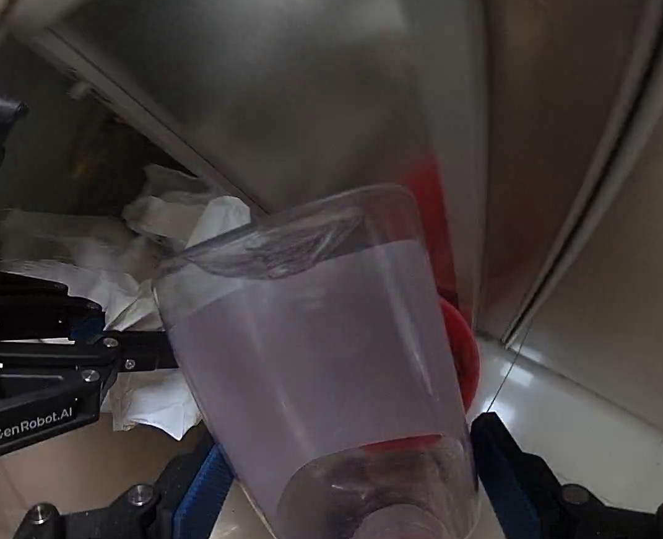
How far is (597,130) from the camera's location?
0.096 metres

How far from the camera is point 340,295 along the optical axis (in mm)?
80

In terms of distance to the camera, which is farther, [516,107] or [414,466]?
[516,107]

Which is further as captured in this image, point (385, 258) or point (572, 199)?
point (572, 199)

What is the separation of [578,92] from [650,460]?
29.67 inches

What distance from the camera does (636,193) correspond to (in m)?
0.111

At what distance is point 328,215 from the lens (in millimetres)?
80

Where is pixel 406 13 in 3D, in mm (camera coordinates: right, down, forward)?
(21, -80, 96)

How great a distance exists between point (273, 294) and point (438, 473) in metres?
0.061

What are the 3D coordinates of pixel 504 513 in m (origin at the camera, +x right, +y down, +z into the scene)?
(0.044, 0.061, 0.074)

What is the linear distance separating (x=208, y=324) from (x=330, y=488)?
5.0 cm

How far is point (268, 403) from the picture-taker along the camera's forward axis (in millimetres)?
83

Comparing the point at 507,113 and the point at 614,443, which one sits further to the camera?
the point at 614,443

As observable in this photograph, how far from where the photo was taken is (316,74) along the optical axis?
0.156 meters

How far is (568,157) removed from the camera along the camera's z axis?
0.395 ft

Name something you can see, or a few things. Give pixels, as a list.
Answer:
- glove [139,293]
- clear plastic bottle [319,368]

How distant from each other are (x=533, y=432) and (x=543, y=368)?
0.119 metres

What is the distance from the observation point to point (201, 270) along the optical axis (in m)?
0.084
